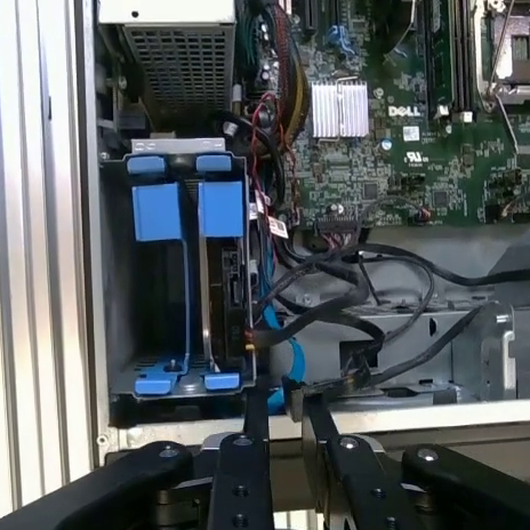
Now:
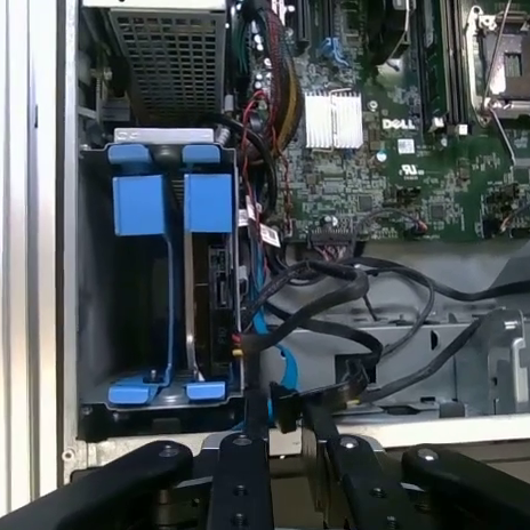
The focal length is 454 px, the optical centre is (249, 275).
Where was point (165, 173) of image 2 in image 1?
[180, 180]
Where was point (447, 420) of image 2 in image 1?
[441, 407]
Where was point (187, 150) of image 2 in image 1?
[201, 160]
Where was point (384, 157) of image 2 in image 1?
[389, 144]
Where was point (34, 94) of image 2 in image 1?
[47, 86]
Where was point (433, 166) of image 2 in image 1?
[437, 153]
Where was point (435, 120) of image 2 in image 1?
[440, 108]
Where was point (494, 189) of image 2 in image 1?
[497, 174]
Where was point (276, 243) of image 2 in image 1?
[285, 234]
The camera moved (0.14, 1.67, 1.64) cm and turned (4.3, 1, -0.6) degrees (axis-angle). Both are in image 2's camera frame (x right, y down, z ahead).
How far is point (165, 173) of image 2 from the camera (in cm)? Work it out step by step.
In image 1: (180, 180)
Lens distortion: small
Without the rotation = (180, 180) rotated by (-4.3, -1, 0.6) degrees = (174, 214)
Shift in y = 214 - 173 = 41 px
Pixels from centre = 214 - 275 = -61 px
Depth = (focal length * move down - pixels from centre * move ahead) / shift = (454 * 1.67 - (-61) * 1.64) / 41 = (758.18 - (-100.04)) / 41 = 858.22 / 41 = 20.9 cm
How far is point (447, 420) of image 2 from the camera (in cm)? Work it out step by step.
In image 1: (441, 407)
Lens distortion: small
Without the rotation = (441, 407) rotated by (-4.3, -1, 0.6) degrees = (435, 446)
Shift in y = 446 - 420 = 26 px
Pixels from centre = 446 - 275 = 171 px
Depth = (focal length * move down - pixels from centre * move ahead) / shift = (454 * 1.67 - 171 * 1.64) / 26 = (758.18 - 280.44) / 26 = 477.74 / 26 = 18.4 cm
